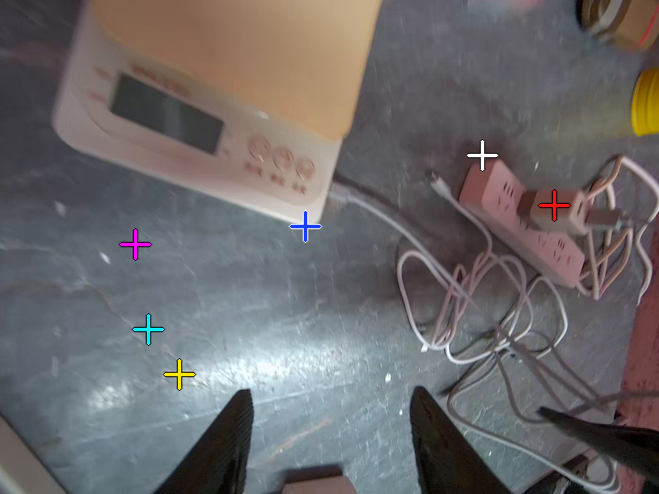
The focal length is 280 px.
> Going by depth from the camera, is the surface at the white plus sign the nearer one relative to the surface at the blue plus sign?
no
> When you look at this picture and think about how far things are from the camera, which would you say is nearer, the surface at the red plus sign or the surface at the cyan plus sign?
surface at the cyan plus sign
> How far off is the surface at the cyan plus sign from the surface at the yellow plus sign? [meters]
0.034
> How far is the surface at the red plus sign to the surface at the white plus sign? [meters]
0.077
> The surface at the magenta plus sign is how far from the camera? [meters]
0.155
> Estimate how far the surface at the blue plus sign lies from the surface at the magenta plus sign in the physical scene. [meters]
0.097
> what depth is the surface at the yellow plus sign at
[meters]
0.174
